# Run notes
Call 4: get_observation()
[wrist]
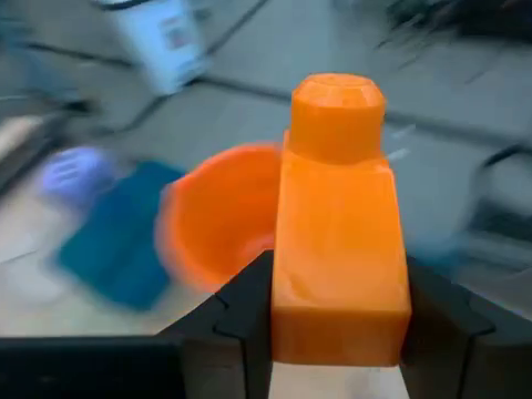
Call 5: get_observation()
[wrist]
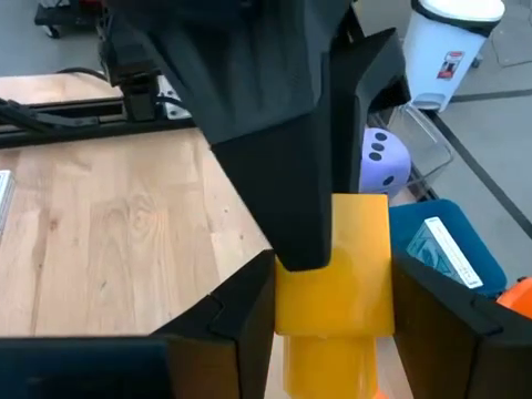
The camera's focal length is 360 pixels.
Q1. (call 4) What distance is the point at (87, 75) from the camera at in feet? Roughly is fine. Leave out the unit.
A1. 9

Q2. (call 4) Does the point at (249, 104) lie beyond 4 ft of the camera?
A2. Yep.

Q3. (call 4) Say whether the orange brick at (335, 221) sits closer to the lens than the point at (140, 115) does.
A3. Yep.

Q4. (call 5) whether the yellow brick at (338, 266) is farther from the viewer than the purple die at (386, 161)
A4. Nope.

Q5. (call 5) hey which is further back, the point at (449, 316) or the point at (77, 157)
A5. point at (77, 157)

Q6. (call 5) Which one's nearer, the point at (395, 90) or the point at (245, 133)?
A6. point at (245, 133)

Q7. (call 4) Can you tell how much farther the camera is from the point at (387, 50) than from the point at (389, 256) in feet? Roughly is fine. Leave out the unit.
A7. 7

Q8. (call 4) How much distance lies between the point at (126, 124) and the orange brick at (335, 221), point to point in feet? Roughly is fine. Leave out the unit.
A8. 8

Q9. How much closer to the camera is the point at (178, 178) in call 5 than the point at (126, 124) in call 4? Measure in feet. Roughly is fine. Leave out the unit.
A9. 6

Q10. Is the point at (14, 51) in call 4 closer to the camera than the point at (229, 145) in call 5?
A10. Nope.

